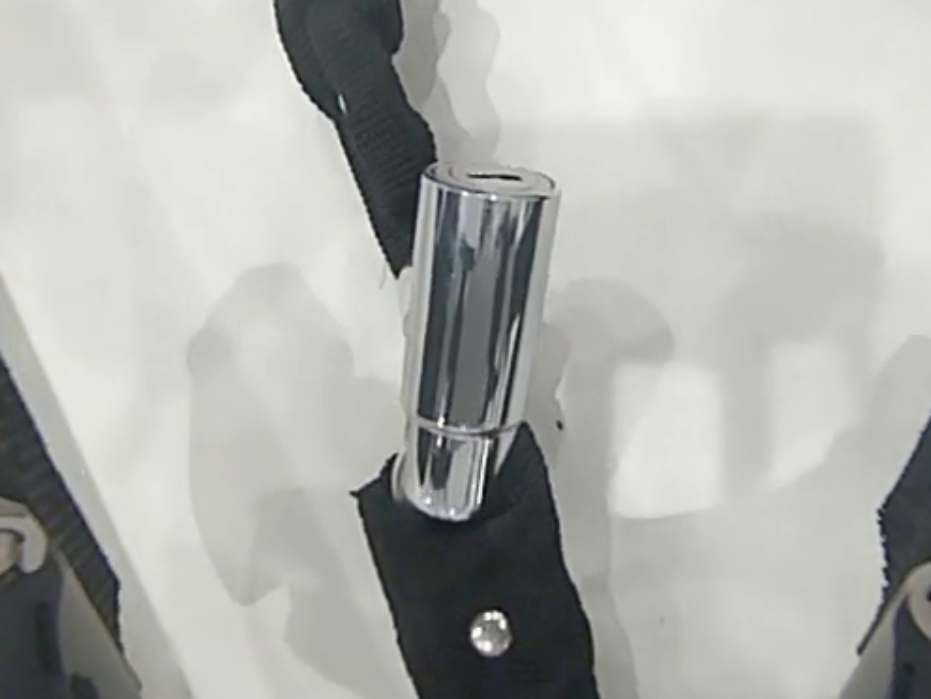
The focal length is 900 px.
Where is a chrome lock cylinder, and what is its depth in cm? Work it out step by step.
Position in the image: (477, 275)
Endpoints: (406, 335), (533, 352)
Span in the image = √((533 − 406)² + (352 − 335)²) = 128 px
Physical span ≈ 1.7 cm
Depth = focal length × physical span / span in the image = 900 × 1.7 / 128 = 12.0 cm
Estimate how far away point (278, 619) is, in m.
0.162
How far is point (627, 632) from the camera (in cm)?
14.8
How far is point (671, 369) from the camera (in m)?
0.149
